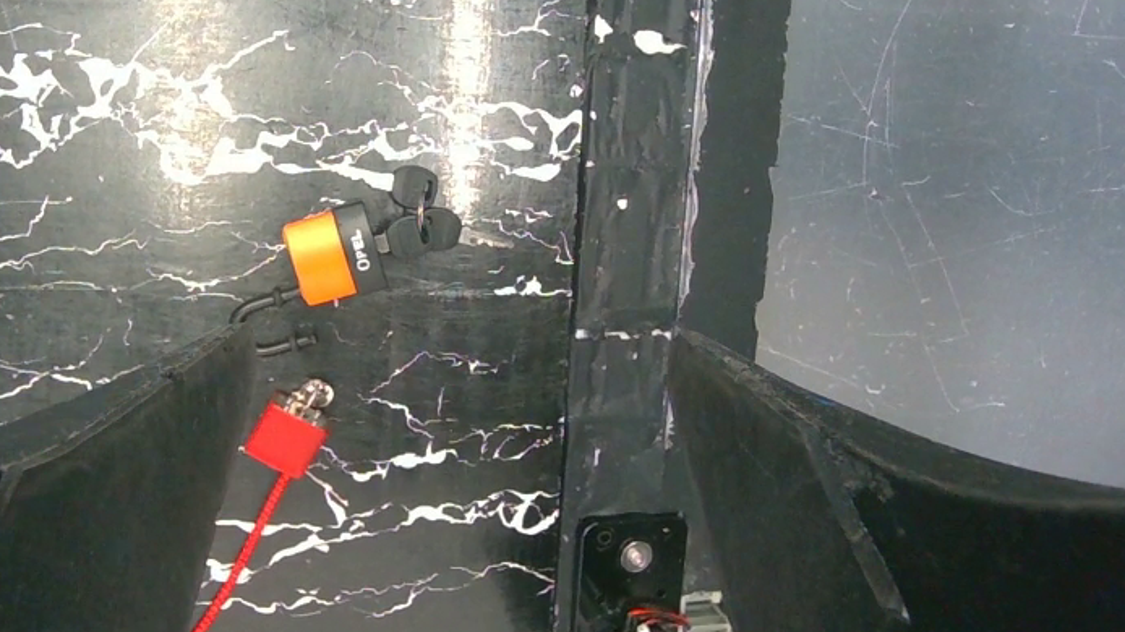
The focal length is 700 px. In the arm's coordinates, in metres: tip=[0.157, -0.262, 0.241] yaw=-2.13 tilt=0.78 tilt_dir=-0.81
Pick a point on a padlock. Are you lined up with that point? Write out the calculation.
Padlock: pixel (331, 245)
Spot straight below the gripper: (364, 247)
Error right in the picture: about -0.016 m
Error up in the picture: about 0.001 m
Picture right, in the arm's axes = (cos(yaw), sin(yaw)) = (cos(-2.13), sin(-2.13)) = (-0.531, -0.848)
Picture up, in the arm's axes = (-sin(yaw), cos(yaw)) = (0.848, -0.531)
Move = error right * picture right + error up * picture up = -0.016 * (-0.531, -0.848) + 0.001 * (0.848, -0.531) = (0.009, 0.013) m
Target = tip + move = (0.157, -0.262) + (0.009, 0.013) = (0.166, -0.249) m
Distance to move = sqrt(0.009^2 + 0.013^2) = 0.016 m
Lined up (within 0.02 m)? 0.016 < 0.02, so yes
